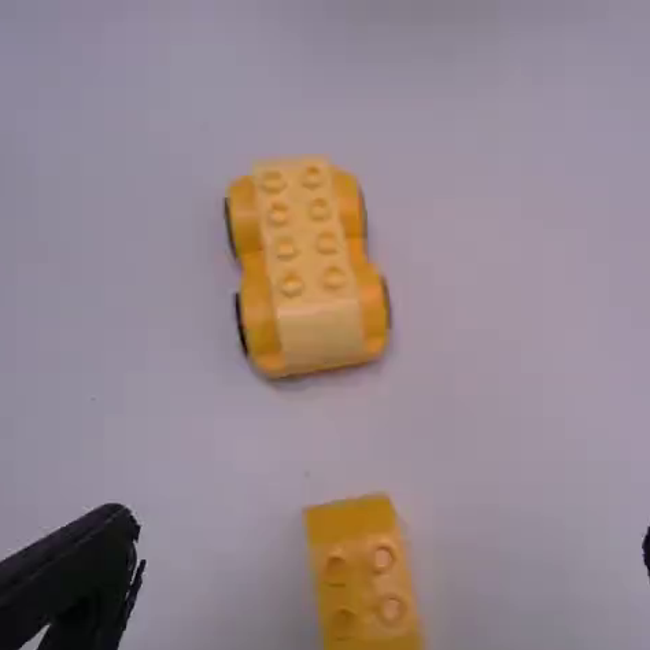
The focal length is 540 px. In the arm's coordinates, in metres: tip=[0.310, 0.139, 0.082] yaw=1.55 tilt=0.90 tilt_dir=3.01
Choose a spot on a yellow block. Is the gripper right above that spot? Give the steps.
Yellow block: at (364, 583)
Going straight down, the gripper lands at: (358, 559)
Error right in the picture ~ 0.002 m
Error up in the picture ~ -0.007 m
Picture right, in the arm's axes = (cos(yaw), sin(yaw)) = (cos(1.55), sin(1.55)) = (0.021, 1.000)
Picture up, in the arm's axes = (-sin(yaw), cos(yaw)) = (-1.000, 0.021)
Move = error right * picture right + error up * picture up = 0.002 * (0.021, 1.000) + (-0.007) * (-1.000, 0.021) = (0.007, 0.002) m
Goal = tip + move = (0.310, 0.139) + (0.007, 0.002) = (0.317, 0.141) m
Length of the move = sqrt(0.007**2 + 0.002**2) = 0.007 m
Lined up (within 0.02 m)? 0.007 < 0.02, so yes
